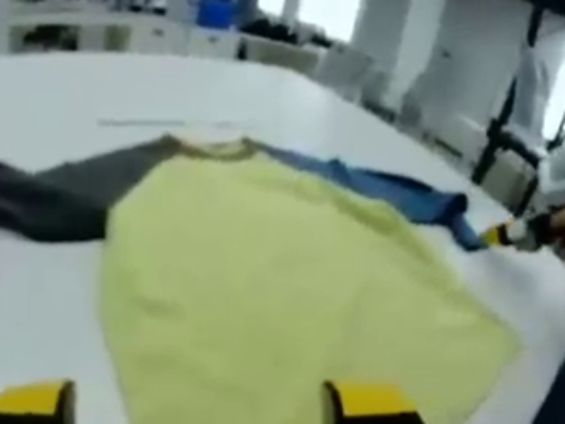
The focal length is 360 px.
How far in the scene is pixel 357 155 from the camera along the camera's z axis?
24.60 inches

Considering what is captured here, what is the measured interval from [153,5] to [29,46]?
211.4 cm

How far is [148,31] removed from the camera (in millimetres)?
1989

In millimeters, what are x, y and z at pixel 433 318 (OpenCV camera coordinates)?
(143, 92, 303)

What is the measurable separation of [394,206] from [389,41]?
424.8 centimetres

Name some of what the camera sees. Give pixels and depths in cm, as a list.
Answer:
- dark grey sleeve [4, 207]: 22.3 cm
- garment [284, 284]: 28.0 cm

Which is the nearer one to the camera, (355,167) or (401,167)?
(355,167)

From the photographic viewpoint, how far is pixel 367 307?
0.943 ft

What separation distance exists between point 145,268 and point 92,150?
0.215m

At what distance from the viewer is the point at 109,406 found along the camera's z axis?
0.154 meters

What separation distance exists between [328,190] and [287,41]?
264.9 centimetres

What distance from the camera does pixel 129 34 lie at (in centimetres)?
193.2

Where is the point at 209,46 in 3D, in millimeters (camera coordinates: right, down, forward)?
(-451, -1151, 2283)

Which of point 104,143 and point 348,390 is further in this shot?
point 104,143

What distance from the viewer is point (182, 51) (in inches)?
86.15

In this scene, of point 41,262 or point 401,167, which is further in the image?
point 401,167

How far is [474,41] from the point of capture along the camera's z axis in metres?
3.927

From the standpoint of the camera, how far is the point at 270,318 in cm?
24.4
